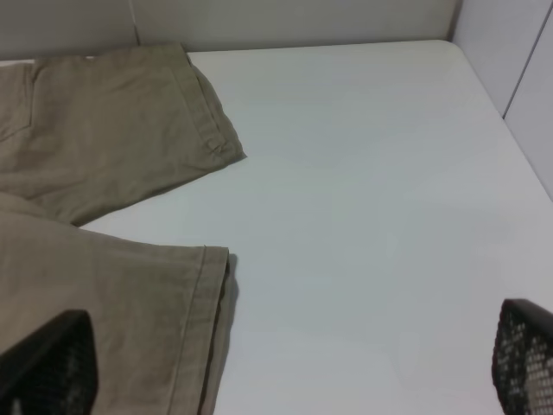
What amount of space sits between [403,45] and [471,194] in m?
0.262

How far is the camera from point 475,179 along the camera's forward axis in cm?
52.0

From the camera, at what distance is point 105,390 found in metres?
0.365

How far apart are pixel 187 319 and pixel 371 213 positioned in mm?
195

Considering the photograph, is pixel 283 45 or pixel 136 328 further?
pixel 283 45

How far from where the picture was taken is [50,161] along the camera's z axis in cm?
50.5

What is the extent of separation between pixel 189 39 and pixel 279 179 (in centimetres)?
25.3

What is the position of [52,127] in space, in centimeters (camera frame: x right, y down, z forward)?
(-22.7, -8.1, 53.3)

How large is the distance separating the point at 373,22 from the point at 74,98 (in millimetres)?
372

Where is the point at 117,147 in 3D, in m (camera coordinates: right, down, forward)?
(-0.163, -0.061, 0.537)

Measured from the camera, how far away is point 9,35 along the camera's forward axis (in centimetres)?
61.9

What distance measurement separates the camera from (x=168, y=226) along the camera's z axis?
0.470 m

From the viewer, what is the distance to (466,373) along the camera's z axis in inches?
15.18

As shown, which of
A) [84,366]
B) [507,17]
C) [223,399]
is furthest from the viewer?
[507,17]

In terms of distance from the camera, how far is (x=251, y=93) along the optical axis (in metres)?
0.605

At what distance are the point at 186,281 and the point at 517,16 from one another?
0.427 meters

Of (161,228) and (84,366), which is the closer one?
(84,366)

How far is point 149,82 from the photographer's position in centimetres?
60.2

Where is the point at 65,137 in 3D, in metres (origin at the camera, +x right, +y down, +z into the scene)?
(-0.211, -0.069, 0.526)

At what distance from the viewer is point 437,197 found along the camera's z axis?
1.648 feet

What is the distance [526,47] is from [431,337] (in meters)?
0.318

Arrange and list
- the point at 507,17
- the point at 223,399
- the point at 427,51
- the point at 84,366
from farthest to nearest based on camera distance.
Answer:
1. the point at 427,51
2. the point at 507,17
3. the point at 223,399
4. the point at 84,366

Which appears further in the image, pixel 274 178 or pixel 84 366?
pixel 274 178
